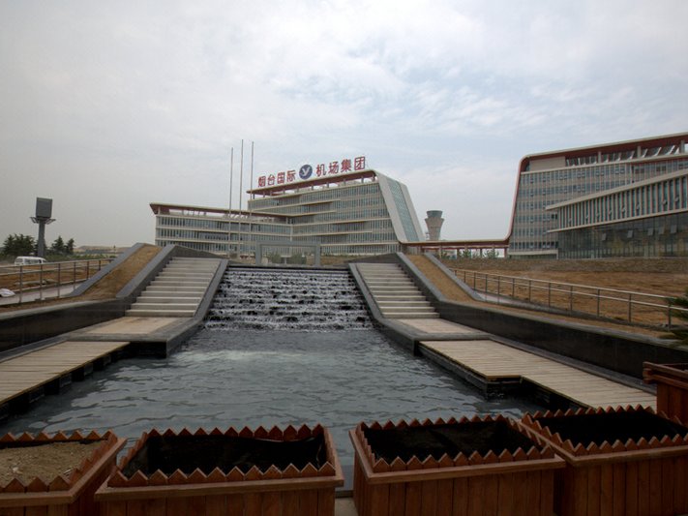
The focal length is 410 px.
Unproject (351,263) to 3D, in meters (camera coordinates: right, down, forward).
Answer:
(0.47, 0.37, 25.07)

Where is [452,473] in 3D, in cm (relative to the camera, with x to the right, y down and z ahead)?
(75, 149, 283)

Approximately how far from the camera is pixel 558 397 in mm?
6917

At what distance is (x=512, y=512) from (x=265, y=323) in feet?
45.0

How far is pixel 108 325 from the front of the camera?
1312 cm

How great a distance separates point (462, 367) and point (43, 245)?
6322 centimetres

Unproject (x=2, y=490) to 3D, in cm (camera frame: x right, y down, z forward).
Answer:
(-203, 138, 246)

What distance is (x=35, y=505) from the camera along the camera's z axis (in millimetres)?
2449

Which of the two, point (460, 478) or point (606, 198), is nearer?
point (460, 478)

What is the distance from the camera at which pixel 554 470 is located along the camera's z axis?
10.7ft

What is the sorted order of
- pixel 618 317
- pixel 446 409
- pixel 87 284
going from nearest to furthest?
1. pixel 446 409
2. pixel 618 317
3. pixel 87 284

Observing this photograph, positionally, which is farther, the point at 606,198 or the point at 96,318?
the point at 606,198

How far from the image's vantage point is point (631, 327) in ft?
32.6

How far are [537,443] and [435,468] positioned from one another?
3.26 feet

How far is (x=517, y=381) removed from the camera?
8033 millimetres

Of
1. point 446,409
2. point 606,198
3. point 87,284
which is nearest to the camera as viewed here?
point 446,409

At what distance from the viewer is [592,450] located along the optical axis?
3.14 metres

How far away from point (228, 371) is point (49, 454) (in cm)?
635

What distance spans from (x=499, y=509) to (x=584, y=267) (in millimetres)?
29012

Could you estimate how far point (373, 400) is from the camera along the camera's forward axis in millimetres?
7723

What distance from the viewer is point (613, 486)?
313 cm

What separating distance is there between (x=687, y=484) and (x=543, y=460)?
1380mm

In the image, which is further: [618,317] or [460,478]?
[618,317]
